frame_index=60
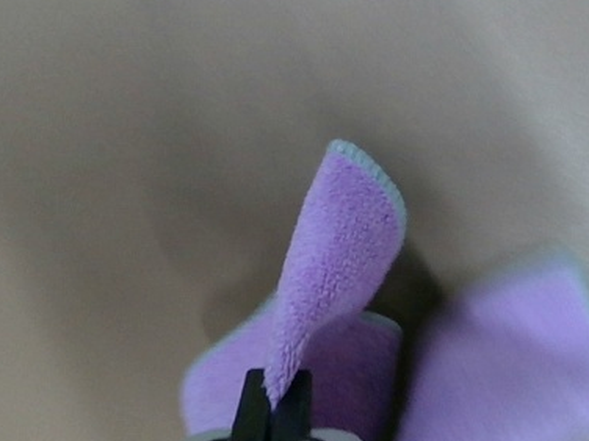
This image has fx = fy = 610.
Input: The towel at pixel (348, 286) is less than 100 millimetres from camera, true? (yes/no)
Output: no
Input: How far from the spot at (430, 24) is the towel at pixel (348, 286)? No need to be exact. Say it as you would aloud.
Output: one hundred forty millimetres
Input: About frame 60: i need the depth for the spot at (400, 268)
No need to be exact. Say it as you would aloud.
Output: two hundred sixty-three millimetres
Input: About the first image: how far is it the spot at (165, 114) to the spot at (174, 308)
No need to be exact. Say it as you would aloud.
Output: ninety-three millimetres
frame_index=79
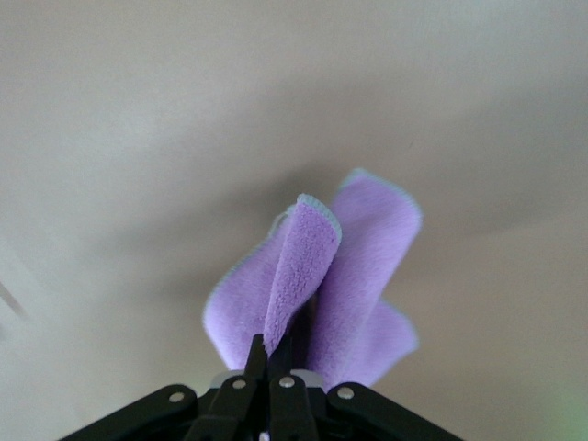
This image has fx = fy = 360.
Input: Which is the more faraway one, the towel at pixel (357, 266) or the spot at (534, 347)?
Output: the spot at (534, 347)
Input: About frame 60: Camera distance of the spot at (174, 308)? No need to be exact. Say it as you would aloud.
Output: two hundred ninety-five millimetres
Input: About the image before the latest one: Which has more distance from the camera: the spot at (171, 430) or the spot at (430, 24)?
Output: the spot at (171, 430)
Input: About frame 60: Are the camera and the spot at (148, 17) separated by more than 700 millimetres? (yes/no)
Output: no
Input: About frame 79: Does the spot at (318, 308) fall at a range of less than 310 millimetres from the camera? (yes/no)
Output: yes
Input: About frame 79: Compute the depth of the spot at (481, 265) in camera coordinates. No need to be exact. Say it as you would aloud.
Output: four hundred twenty-eight millimetres
